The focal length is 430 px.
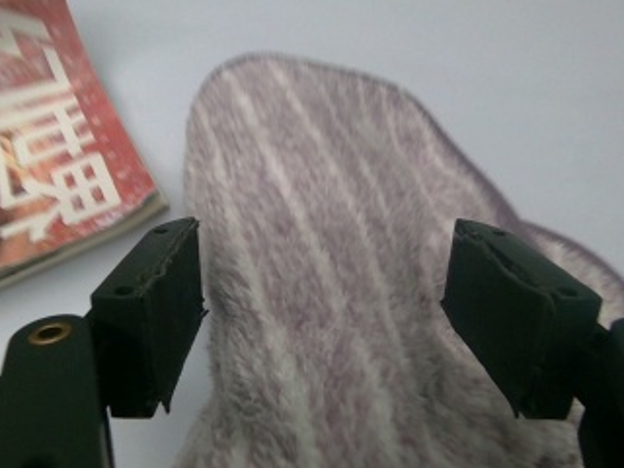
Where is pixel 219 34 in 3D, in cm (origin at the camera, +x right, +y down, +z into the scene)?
(-5.2, -11.2, 23.4)

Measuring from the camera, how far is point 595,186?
0.181 m

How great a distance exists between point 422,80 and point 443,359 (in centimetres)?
15.8

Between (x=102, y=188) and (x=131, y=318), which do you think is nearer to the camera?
(x=131, y=318)

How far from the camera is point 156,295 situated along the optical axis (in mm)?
69

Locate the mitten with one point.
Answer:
[316, 176]

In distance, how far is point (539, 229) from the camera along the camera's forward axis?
0.549 ft

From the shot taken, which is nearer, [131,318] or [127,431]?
[131,318]

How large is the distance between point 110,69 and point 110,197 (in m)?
0.091

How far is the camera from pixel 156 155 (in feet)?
0.591

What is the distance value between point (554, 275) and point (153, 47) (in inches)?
8.83

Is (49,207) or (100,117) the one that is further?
(100,117)

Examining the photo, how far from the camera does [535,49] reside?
0.236 m

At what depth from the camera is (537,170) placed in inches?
7.26

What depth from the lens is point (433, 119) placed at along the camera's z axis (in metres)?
0.199

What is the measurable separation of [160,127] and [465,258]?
0.153m

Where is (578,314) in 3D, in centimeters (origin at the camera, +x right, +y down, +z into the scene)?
(4.0, 1.2, 6.6)

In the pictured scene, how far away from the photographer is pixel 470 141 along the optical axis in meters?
0.193
